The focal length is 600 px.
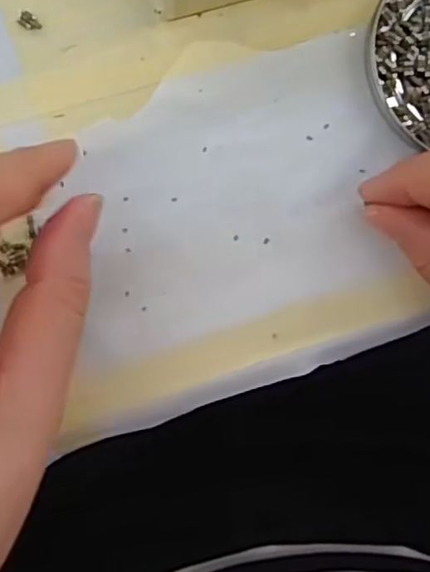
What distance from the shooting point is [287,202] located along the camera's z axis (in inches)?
8.37

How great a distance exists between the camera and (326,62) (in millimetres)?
208

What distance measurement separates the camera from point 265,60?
20.5cm

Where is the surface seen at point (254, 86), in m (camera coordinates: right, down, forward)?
(0.014, -0.071, 0.206)

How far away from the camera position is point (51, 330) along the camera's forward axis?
154 mm

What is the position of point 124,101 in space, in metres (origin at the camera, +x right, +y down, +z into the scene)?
(-0.032, -0.065, 0.201)

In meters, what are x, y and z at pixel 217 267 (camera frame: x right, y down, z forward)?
(0.000, -0.008, 0.214)

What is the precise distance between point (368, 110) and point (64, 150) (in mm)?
111

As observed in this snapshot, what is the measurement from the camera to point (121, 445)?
38.4 cm

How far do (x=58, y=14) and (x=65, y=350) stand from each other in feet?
0.39

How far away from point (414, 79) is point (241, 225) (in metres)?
0.08

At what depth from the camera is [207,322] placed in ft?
0.71

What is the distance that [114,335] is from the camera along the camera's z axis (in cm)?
21.1

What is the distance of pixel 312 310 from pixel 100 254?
0.07 metres

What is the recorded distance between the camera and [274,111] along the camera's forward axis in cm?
20.8

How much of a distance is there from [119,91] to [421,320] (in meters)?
0.13

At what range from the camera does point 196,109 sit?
0.669 ft

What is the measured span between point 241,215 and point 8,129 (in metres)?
0.09
